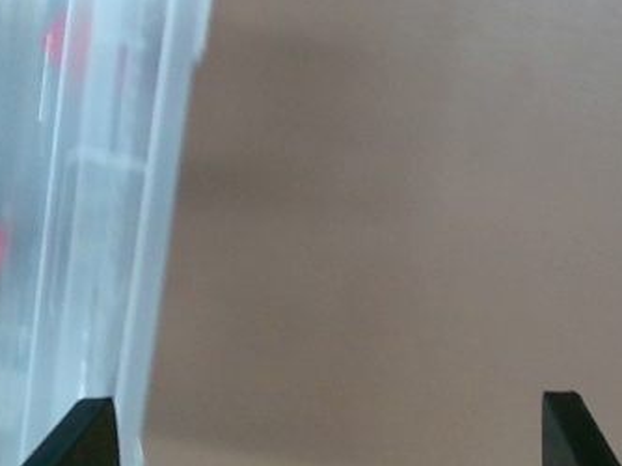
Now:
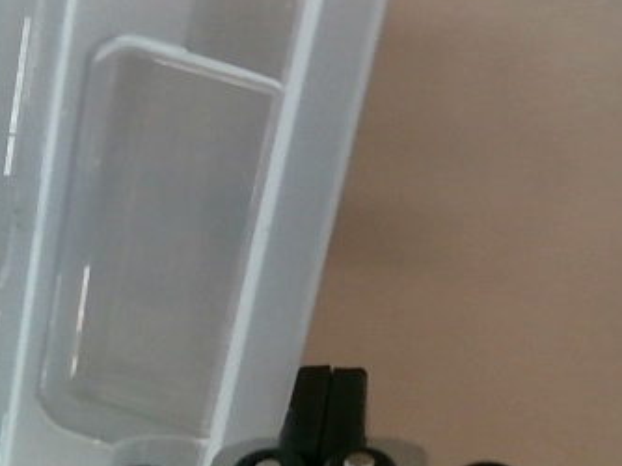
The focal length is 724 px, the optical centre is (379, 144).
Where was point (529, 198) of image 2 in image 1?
[500, 235]
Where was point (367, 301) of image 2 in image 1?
[404, 307]
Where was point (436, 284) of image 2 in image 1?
[447, 293]
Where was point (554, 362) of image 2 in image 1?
[522, 334]
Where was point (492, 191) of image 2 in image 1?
[478, 232]
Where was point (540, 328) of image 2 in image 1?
[513, 314]
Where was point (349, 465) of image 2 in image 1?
on the gripper
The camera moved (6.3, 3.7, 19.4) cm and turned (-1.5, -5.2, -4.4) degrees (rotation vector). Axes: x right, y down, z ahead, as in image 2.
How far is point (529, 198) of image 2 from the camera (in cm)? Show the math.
In image 1: (500, 235)
Lens distortion: small
Corrected for the turn = (500, 235) rotated by (1.5, 5.2, 4.4) degrees = (561, 229)
Parallax in x = 561 - 529 = 32 px
Pixels from centre = 561 - 379 = 182 px
Depth = (focal length · move right - pixels from centre · move ahead) / parallax = (724 · 6.3 - 182 · 19.4) / 32 = (4561.2 - 3530.8) / 32 = 1030.4 / 32 = 32.2 cm
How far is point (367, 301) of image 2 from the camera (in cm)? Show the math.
In image 1: (404, 307)
Lens distortion: small
Corrected for the turn = (404, 307) rotated by (1.5, 5.2, 4.4) degrees = (458, 292)
Parallax in x = 458 - 367 = 91 px
Pixels from centre = 458 - 379 = 79 px
Depth = (focal length · move right - pixels from centre · move ahead) / parallax = (724 · 6.3 - 79 · 19.4) / 91 = (4561.2 - 1532.6) / 91 = 3028.6 / 91 = 33.3 cm
